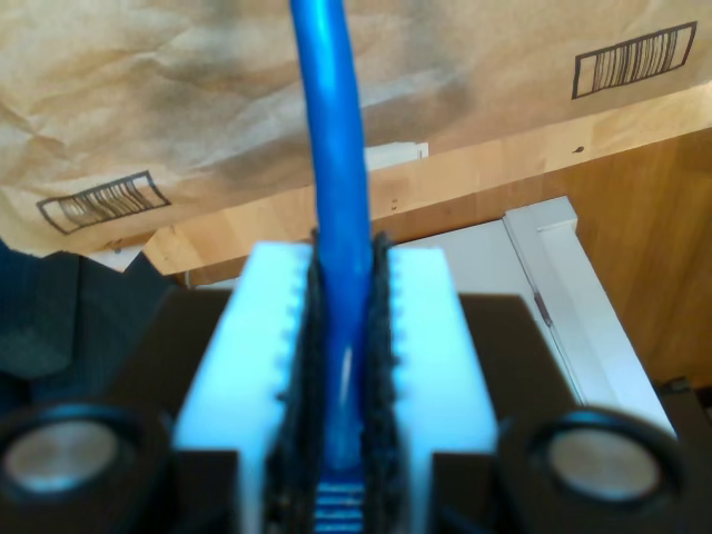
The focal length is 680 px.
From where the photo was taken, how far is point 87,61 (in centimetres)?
37.8

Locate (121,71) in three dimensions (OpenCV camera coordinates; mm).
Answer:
(-138, -110, 389)

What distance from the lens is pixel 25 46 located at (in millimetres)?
364

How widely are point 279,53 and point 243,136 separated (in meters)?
0.056

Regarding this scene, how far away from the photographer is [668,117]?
0.626m

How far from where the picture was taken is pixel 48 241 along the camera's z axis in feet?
1.502

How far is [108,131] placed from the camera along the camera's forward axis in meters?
0.410

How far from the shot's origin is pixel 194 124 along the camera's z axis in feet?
1.372

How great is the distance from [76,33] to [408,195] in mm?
344

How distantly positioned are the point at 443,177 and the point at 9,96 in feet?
1.223

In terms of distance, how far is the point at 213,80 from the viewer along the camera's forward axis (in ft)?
1.327

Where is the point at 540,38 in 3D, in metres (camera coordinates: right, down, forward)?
(0.104, -0.134, 0.403)

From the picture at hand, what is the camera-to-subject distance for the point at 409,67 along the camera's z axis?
1.330ft

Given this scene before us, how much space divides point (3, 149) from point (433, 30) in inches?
10.16

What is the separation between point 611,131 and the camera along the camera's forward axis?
636 mm

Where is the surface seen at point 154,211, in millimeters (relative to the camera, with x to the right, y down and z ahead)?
(-140, -35, 455)

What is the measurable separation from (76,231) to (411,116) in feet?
0.769

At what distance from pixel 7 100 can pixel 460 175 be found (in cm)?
38.7
